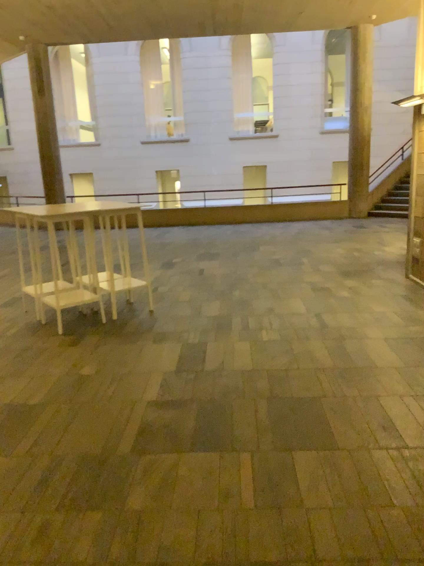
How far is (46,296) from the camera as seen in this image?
488 cm

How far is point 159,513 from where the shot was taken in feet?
7.11

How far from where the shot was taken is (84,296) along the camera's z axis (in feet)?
15.9

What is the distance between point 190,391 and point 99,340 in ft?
4.59

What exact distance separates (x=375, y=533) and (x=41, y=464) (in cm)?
172

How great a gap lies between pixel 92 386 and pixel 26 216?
1.88 metres

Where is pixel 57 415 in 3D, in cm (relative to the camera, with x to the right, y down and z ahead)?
(-100, 90, 307)

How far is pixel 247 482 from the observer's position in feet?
7.71

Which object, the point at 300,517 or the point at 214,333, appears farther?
the point at 214,333

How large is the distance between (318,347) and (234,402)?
117 centimetres

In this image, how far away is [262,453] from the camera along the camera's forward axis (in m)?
2.58

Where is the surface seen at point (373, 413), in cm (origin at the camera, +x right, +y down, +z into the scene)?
(100, 84, 292)

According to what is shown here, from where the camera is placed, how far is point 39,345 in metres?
4.36

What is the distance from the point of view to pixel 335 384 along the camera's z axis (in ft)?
10.9

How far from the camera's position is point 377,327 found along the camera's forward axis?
14.4 feet

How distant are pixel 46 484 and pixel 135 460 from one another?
1.51 ft

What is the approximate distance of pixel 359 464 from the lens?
2439 mm

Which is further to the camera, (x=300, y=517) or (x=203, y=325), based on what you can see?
(x=203, y=325)

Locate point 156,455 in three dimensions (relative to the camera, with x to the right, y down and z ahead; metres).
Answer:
(-0.30, 0.98, 2.61)

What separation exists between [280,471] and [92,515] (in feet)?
3.08
